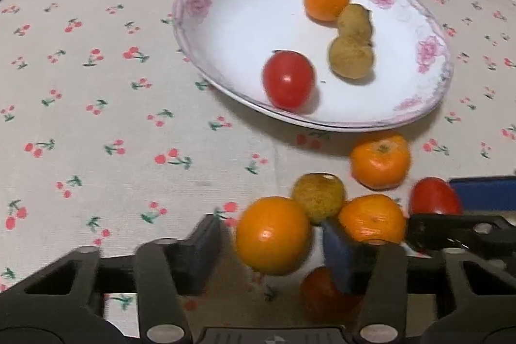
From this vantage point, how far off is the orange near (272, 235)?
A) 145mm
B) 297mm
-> A) 145mm
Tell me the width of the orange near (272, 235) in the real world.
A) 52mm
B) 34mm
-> B) 34mm
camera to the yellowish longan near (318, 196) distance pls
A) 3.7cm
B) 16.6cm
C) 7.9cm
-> B) 16.6cm
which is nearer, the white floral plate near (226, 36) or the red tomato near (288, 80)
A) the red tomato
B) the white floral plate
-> A) the red tomato
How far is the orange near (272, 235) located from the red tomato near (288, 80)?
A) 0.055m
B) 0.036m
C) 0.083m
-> C) 0.083m
